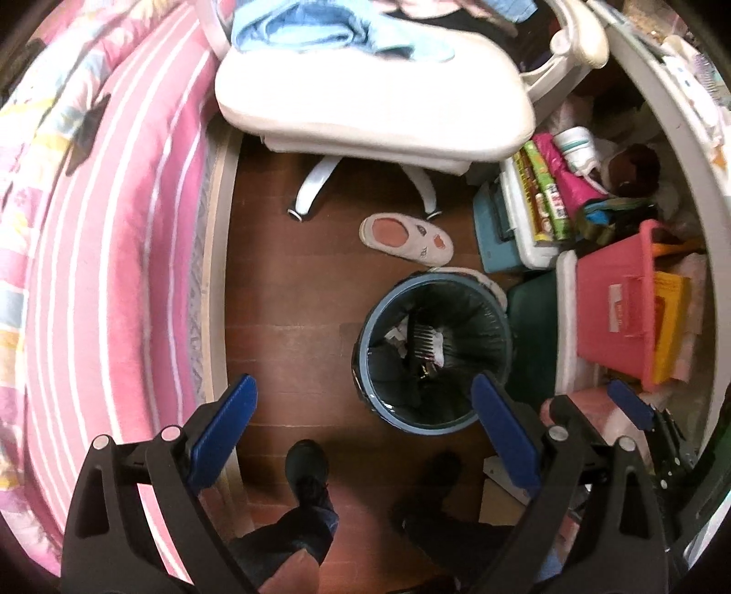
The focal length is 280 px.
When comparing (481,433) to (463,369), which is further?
(481,433)

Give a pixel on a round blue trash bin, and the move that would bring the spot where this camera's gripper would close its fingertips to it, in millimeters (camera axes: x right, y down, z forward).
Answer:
(366, 366), offset (4, 73, 293)

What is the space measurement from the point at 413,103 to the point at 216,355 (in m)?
0.529

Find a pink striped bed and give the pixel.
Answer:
(114,229)

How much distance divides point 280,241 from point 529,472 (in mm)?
756

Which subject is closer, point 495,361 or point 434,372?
point 495,361

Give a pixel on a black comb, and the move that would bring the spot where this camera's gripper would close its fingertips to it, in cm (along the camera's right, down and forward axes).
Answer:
(423, 341), offset (13.6, 6.8, 49.6)

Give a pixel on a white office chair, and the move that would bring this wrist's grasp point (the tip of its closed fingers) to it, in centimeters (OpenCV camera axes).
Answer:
[375,101], offset (1.5, -27.8, 15.9)

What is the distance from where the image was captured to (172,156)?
304mm

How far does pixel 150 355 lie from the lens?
10.79 inches

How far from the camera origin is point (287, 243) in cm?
73.6

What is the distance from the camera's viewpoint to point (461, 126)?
30.4 cm

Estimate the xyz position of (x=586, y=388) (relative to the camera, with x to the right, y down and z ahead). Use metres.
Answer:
(0.476, 0.198, 0.436)

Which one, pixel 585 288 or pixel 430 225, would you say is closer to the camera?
pixel 585 288

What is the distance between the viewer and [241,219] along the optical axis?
0.731 metres

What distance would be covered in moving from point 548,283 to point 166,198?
0.767 m

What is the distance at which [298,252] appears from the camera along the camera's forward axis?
28.97 inches

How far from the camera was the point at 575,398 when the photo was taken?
0.389 meters

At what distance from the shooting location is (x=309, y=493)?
0.555 m

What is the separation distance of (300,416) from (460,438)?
46.5 centimetres

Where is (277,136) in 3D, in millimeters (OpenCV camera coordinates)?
(-122, -224, 337)
